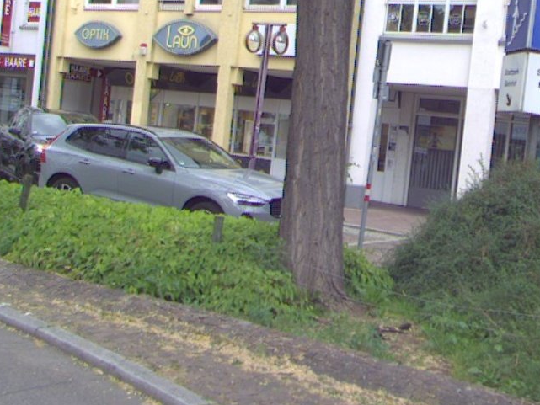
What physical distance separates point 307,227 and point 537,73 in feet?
13.5

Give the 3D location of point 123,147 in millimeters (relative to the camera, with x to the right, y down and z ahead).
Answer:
(-2219, -825, 13289)

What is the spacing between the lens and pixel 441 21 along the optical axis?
75.8ft

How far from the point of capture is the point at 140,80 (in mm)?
24942

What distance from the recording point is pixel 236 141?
85.7 ft

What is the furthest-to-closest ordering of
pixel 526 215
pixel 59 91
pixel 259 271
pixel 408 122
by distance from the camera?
pixel 59 91 > pixel 408 122 > pixel 526 215 > pixel 259 271

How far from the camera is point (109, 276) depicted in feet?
23.2

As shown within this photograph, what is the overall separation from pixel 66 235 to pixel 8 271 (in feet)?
1.99

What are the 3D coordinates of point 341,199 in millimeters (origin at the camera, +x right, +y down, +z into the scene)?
(646, -20, 7366)

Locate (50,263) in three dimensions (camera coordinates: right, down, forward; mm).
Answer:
(-1852, 493, 7491)

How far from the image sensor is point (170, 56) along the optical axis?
2438cm

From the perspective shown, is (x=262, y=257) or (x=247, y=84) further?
(x=247, y=84)

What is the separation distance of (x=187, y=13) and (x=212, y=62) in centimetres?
164

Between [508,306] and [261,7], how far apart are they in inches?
666

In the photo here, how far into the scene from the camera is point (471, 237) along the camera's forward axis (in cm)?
857

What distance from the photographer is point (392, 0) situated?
19906mm

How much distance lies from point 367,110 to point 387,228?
4273 millimetres

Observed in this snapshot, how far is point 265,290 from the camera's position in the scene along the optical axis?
263 inches

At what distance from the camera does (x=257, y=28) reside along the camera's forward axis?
19.6 meters

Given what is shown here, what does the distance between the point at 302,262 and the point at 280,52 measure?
12.4 m

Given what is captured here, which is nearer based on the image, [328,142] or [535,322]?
[535,322]

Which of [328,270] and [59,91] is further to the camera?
[59,91]

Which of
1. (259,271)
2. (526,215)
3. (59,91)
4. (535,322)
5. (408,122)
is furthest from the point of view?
(59,91)
